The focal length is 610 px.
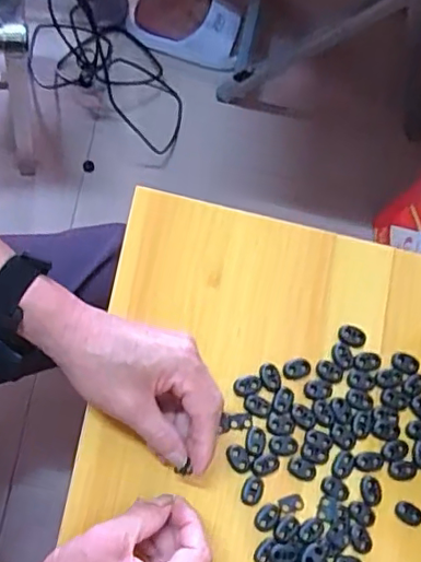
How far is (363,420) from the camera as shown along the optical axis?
1.553ft

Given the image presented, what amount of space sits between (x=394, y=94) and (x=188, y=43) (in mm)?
348

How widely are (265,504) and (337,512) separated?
5.4cm

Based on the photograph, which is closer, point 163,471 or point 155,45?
point 163,471

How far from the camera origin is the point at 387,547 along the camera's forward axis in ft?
1.466

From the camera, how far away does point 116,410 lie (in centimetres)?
38.9

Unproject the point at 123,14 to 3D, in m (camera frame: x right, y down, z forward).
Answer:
(-0.143, -0.407, 1.032)

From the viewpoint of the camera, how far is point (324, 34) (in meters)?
0.942

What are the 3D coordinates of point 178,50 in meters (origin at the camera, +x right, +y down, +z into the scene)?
(-0.057, -0.356, 1.051)

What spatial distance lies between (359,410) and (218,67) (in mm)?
739

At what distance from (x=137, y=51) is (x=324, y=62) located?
32.6cm

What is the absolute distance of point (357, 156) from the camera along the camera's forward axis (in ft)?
3.896

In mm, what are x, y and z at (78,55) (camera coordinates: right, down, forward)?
(-204, -333, 971)

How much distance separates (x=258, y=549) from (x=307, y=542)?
0.117 feet

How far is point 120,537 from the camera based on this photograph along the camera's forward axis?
0.353 m

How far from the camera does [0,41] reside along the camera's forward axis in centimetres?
70.0

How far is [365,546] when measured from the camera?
17.42 inches

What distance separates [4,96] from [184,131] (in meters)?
0.326

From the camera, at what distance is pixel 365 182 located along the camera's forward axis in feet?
3.920
